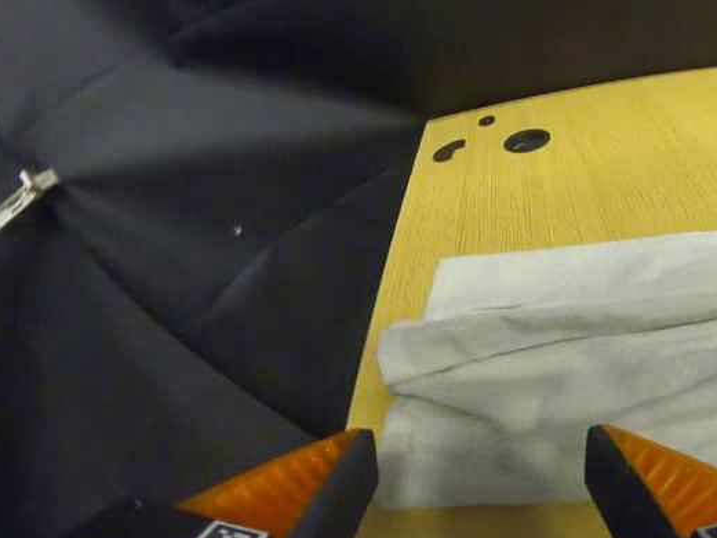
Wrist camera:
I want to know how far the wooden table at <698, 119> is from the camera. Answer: around 13.9 inches
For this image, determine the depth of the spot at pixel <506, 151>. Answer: around 18.3 inches
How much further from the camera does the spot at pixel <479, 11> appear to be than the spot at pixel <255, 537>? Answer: around 13.5 inches
